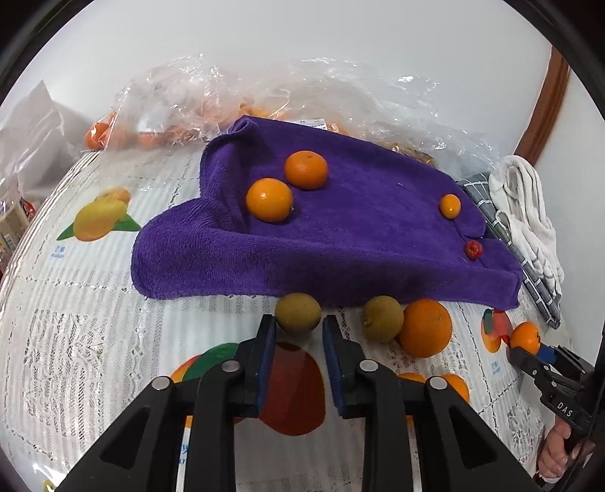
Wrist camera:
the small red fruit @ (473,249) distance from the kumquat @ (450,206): 71 mm
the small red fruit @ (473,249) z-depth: 216 mm
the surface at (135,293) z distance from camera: 115 mm
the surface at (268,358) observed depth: 91 mm
